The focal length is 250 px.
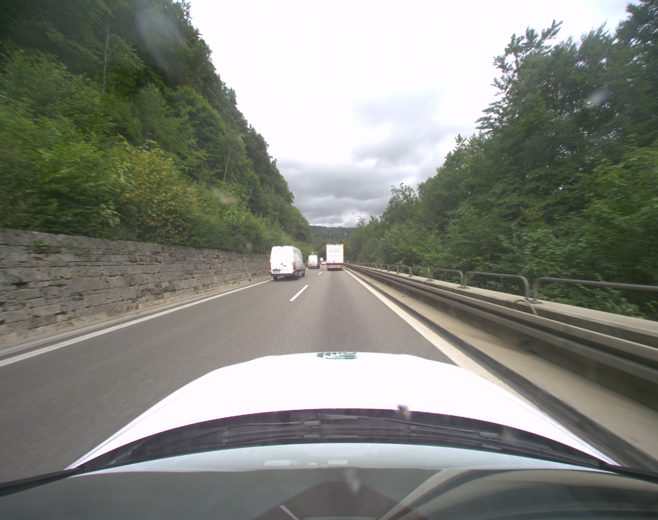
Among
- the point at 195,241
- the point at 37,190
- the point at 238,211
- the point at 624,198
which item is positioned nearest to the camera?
the point at 37,190

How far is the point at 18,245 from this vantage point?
535cm

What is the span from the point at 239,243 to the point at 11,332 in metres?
13.2

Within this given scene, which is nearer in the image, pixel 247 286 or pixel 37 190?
pixel 37 190

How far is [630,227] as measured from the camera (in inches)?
293

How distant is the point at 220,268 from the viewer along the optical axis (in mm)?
14426

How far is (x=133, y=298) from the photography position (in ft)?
25.6

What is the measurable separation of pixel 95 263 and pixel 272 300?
5265mm

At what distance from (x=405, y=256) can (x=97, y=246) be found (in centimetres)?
2483

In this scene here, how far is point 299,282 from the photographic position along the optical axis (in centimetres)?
1720

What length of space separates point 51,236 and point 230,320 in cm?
476

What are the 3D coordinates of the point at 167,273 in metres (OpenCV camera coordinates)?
(-6.55, 0.58, 9.73)

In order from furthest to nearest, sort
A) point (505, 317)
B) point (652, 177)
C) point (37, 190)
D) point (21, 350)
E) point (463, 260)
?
point (463, 260), point (652, 177), point (37, 190), point (21, 350), point (505, 317)

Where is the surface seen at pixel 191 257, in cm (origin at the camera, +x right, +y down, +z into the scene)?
(-676, -3, 1171)

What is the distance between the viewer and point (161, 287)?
9.25 m

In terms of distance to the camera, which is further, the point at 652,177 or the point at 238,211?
the point at 238,211

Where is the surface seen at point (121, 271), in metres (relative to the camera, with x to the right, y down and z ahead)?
(-6.62, 0.41, 7.69)

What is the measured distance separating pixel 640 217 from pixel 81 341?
13.3 meters

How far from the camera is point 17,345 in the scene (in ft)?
15.1

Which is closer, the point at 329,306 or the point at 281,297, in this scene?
the point at 329,306

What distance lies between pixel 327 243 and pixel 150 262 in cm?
2726

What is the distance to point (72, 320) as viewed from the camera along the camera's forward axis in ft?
19.4

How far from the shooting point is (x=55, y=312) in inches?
221
